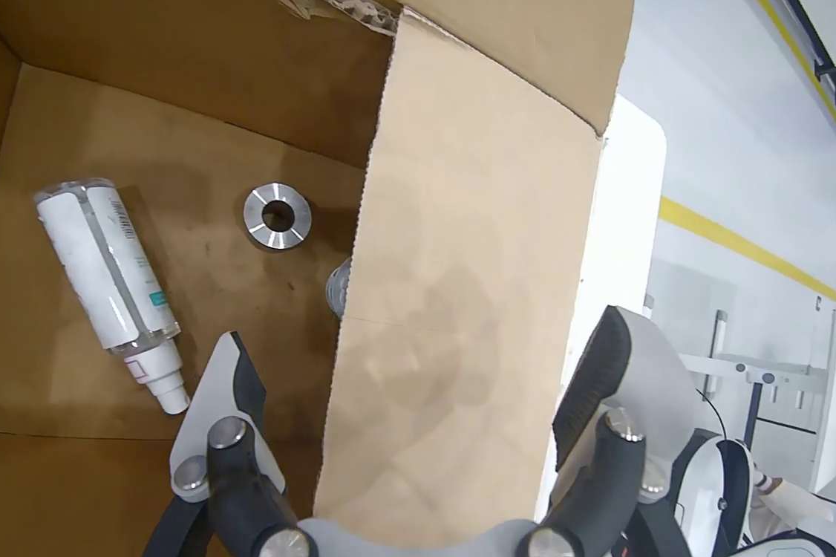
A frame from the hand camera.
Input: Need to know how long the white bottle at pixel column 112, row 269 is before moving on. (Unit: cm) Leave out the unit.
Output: 14.7
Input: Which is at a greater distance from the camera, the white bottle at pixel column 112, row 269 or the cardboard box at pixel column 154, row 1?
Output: white bottle
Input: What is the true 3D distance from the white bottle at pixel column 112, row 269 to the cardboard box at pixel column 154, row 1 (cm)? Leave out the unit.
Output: 13.6
